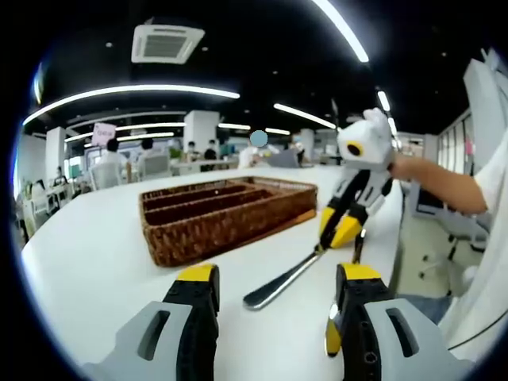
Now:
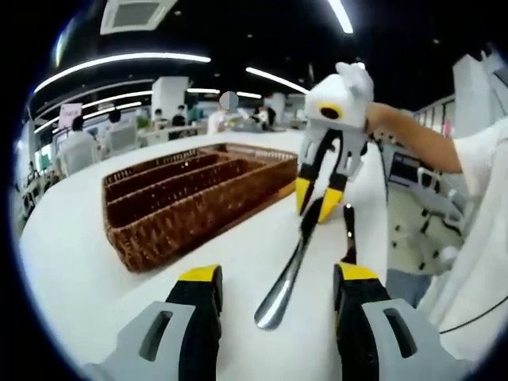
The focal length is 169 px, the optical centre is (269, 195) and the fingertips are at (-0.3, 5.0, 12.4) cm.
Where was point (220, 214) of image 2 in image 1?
[242, 232]
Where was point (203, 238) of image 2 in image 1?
[224, 249]
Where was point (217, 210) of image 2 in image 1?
[240, 228]
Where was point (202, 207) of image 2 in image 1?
[226, 222]
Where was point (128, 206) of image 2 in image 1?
[163, 215]
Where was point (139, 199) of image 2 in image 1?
[172, 212]
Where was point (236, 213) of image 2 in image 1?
[257, 233]
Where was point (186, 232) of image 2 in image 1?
[211, 242]
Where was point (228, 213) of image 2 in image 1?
[249, 232]
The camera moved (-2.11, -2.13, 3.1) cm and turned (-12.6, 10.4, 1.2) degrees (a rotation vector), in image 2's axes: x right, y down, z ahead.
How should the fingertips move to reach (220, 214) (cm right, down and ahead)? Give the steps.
In image 1: (242, 232)
Lens distortion: small
Corrected for the turn = (242, 232) rotated by (12.6, -10.4, -1.2) degrees = (211, 196)
Shift in y = 196 - 214 = -18 px
Pixels from centre = 196 - 195 = 1 px
Depth = (focal length * move down - pixels from centre * move ahead) / shift = (169 * (-2.13) - 1 * 3.1) / (-18) = (-359.97 - 3.1) / (-18) = -363.07 / (-18) = 20.2 cm
Right of the camera ~ -6.2 cm
Down from the camera ~ 2.4 cm
Offset = (right, down, depth) - fingertips = (-6.2, 2.4, 20.2) - (-0.3, 5.0, 12.4) = (-5.9, -2.6, 7.8) cm
Between the fingers? no
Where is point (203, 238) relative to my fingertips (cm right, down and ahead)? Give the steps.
In image 1: (224, 249)
Lens distortion: small
Corrected for the turn = (224, 249) rotated by (12.6, -10.4, -1.2) degrees = (193, 213)
Shift in y = 213 - 238 = -25 px
Pixels from centre = 213 - 195 = 18 px
Depth = (focal length * move down - pixels from centre * move ahead) / shift = (169 * (-2.13) - 18 * 3.1) / (-25) = (-359.97 - 55.8) / (-25) = -415.77 / (-25) = 16.6 cm
Right of the camera ~ -7.1 cm
Down from the camera ~ 4.6 cm
Offset = (right, down, depth) - fingertips = (-7.1, 4.6, 16.6) - (-0.3, 5.0, 12.4) = (-6.8, -0.4, 4.2) cm
Between the fingers? no
